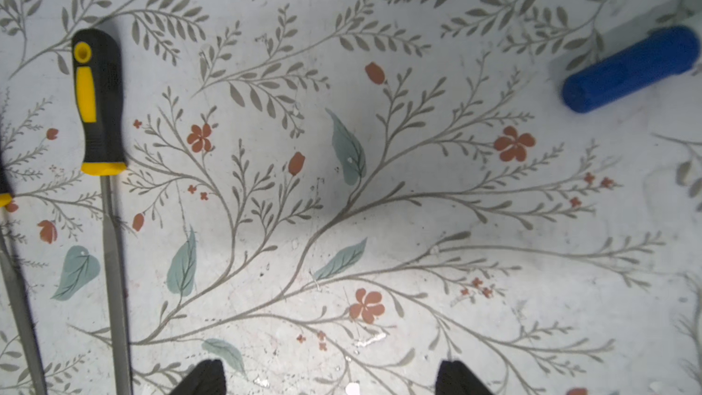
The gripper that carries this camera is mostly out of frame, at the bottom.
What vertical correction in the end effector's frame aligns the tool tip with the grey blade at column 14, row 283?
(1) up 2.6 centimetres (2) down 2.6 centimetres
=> 2
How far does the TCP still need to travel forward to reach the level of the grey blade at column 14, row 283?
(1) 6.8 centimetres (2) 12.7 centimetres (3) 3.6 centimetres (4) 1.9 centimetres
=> 1
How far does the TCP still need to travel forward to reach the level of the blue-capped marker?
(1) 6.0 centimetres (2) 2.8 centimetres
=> 1
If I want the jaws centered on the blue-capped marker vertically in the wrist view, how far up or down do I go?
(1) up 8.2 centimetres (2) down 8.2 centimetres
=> 1
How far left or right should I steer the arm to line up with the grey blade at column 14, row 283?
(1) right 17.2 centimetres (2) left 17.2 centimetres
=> 2
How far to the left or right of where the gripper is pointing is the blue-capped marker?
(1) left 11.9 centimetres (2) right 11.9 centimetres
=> 2
